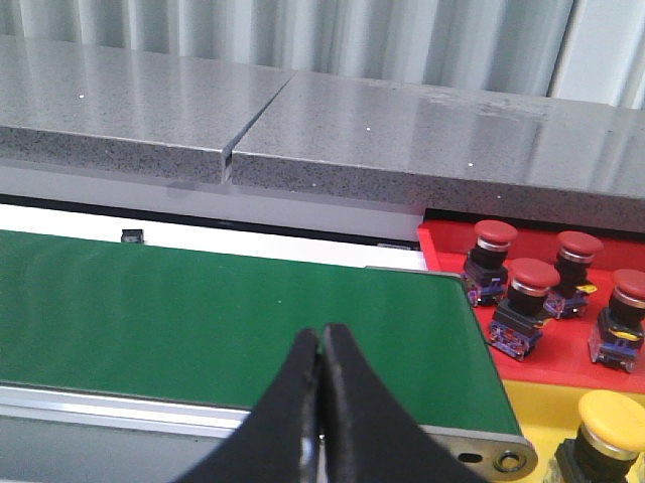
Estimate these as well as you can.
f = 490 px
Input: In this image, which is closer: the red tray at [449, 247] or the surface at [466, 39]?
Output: Closer: the red tray at [449, 247]
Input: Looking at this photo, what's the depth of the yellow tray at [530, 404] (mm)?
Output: 339 mm or so.
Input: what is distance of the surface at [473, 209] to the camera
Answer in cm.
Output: The surface at [473, 209] sits about 52.6 cm away.
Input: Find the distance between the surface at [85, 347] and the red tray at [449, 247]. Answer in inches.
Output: Around 15.5 in.
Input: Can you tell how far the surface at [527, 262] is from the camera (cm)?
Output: Depth: 39.5 cm.
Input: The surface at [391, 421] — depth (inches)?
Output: The depth is 2.9 in.
